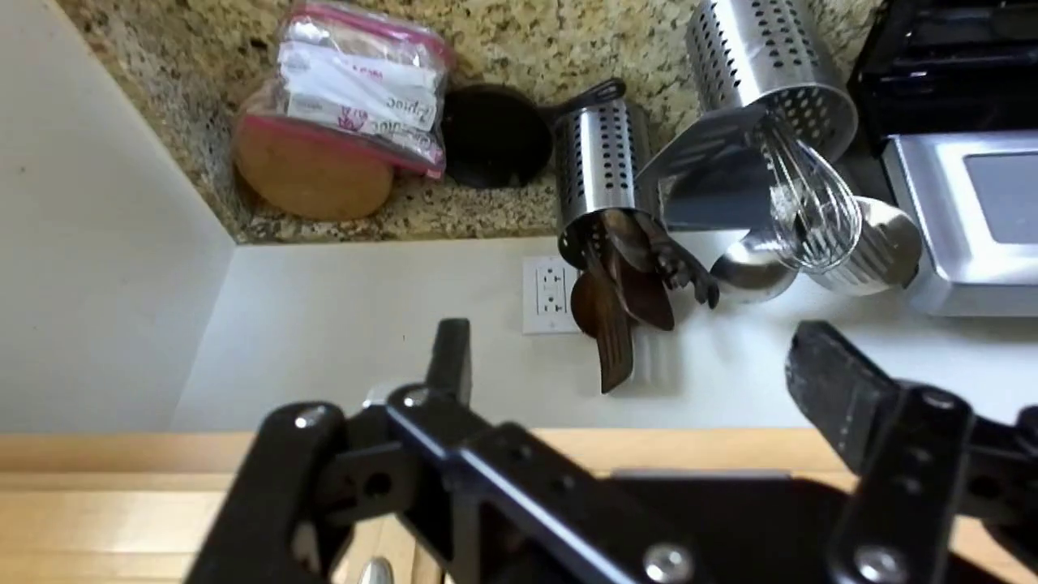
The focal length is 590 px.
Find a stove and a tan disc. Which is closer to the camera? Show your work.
Stove: pixel (974, 194), depth ≈ 55.5 cm
Tan disc: pixel (313, 189), depth ≈ 71.6 cm
Depths: 55.5 < 71.6
Answer: stove
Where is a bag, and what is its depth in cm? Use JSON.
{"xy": [357, 94], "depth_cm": 60.6}
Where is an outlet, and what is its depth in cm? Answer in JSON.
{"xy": [550, 296], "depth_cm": 70.4}
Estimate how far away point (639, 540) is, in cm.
7.2
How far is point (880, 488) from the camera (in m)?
0.08
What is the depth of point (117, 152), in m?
0.58
